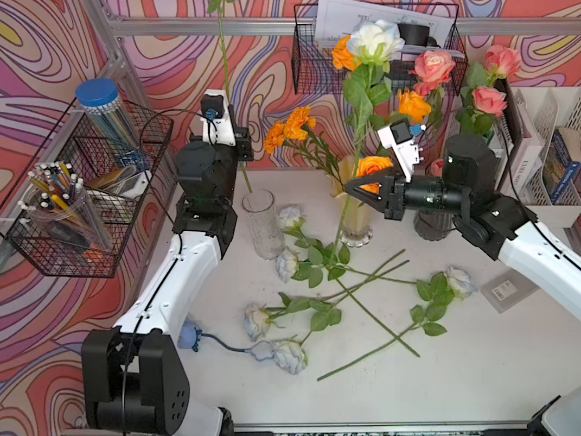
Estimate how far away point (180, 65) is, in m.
1.00
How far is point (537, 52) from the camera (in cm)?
98.9
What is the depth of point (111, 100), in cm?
71.8
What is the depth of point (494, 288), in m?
0.94
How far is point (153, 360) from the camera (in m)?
0.42
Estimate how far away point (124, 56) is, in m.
0.95
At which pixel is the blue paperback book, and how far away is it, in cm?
(560, 170), 102.5 cm
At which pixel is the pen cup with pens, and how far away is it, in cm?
(61, 207), 60.4 cm
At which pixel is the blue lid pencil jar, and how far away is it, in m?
(101, 101), 0.712 m
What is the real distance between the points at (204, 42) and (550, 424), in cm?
105.0
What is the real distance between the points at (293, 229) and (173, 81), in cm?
49.4
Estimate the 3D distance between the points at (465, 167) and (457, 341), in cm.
50.6
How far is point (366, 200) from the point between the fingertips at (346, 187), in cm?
4.2
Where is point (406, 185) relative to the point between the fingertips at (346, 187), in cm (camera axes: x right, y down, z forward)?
9.3, 0.0, -5.0
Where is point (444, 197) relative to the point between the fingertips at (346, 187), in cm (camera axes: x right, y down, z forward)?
14.7, 1.9, -6.3
